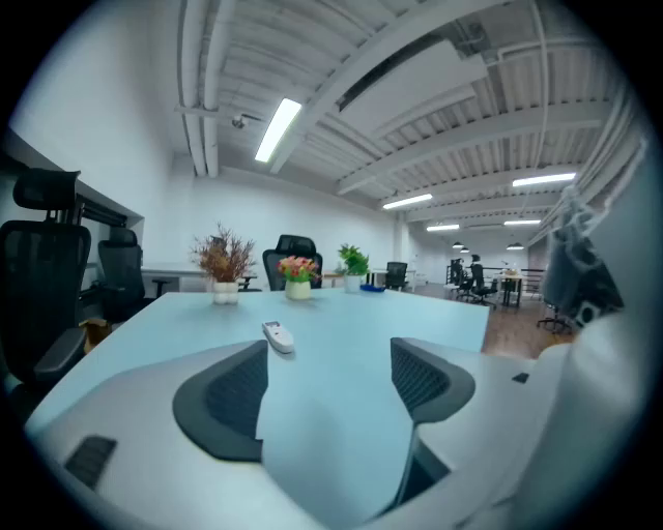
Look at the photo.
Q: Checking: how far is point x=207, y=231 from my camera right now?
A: 2.62 m
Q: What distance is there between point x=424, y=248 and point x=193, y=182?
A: 7.87 m
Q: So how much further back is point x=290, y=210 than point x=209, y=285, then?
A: 1.90 m
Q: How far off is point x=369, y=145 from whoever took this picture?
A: 2.66 m
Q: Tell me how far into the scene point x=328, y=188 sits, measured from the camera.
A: 4.14 m
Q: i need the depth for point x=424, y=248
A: 6.17 m
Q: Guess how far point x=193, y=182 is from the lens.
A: 2.36 m
